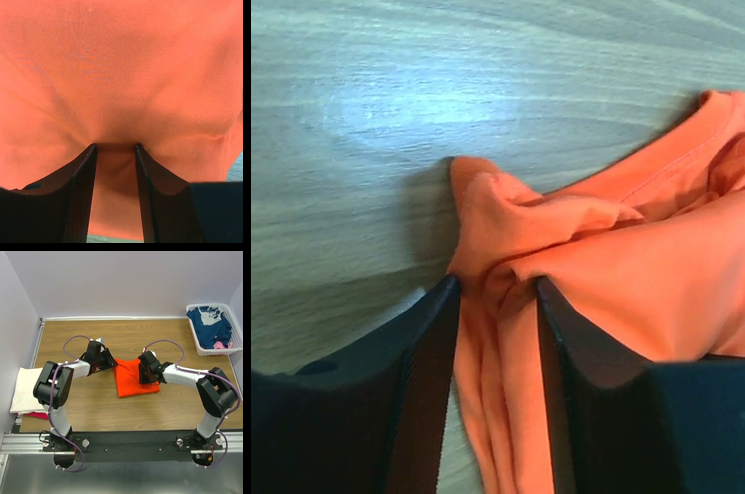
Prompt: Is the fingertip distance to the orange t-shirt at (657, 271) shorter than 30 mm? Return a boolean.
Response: false

